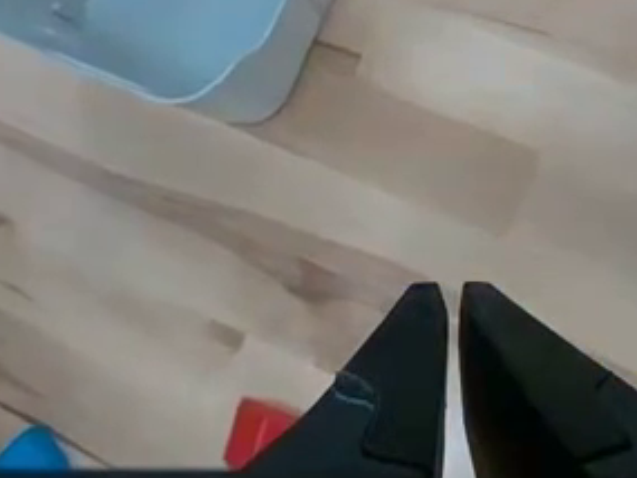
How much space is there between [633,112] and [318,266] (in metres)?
0.161

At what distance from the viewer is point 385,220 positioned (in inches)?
13.33

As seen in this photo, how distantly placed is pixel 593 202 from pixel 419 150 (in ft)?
0.271

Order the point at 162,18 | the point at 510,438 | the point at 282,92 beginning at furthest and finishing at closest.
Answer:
the point at 162,18 → the point at 282,92 → the point at 510,438

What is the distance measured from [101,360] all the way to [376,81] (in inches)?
7.59

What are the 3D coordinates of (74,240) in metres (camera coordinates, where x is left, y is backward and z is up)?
(0.122, -0.384, 0.000)

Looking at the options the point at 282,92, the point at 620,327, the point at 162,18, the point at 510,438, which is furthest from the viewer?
the point at 162,18

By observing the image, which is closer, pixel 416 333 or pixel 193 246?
pixel 416 333

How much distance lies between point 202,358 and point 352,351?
74 mm

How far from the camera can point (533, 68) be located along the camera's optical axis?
323 millimetres

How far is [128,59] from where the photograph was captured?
0.379 meters

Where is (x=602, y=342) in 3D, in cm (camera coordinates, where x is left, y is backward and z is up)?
(-12.4, -30.7, -4.5)

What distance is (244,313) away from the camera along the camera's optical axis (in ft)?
1.165

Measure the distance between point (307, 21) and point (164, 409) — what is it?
0.647 ft

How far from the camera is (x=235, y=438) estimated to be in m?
0.350

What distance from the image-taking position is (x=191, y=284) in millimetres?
364

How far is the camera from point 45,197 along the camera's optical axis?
15.37 inches

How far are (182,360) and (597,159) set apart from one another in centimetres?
21.7

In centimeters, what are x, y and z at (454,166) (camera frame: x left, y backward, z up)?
(-6.4, -33.1, 3.4)

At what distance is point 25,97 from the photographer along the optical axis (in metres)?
0.398

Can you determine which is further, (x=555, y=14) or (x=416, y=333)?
(x=555, y=14)

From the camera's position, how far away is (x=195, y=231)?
0.365 metres
